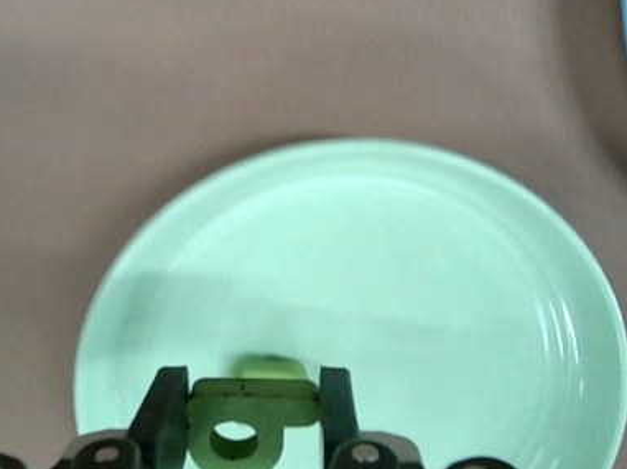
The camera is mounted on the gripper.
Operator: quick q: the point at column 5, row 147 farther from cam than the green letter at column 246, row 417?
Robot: Yep
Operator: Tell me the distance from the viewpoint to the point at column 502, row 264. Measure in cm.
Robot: 24.0 cm
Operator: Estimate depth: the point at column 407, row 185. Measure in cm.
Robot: 22.7 cm
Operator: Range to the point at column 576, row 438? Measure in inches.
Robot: 9.9 in
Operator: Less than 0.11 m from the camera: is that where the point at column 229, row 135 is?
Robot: Nope
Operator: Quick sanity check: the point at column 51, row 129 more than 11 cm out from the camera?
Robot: Yep
